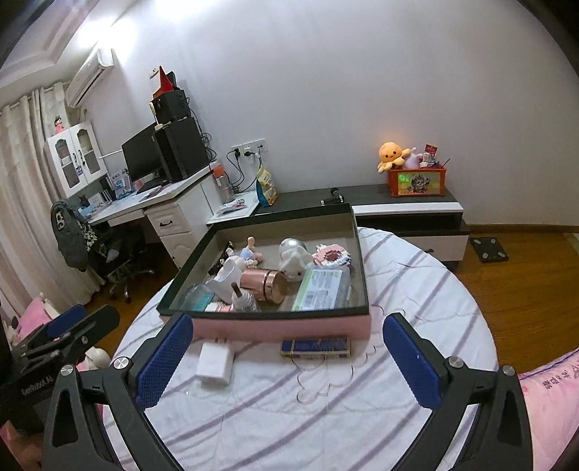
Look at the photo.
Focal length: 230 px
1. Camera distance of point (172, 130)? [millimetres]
1128
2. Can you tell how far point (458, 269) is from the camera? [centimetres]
108.5
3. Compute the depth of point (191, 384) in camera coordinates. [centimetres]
21.7
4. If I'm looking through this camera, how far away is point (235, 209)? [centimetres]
137.1
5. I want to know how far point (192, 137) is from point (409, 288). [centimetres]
147.7
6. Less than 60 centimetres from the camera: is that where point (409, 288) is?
Yes
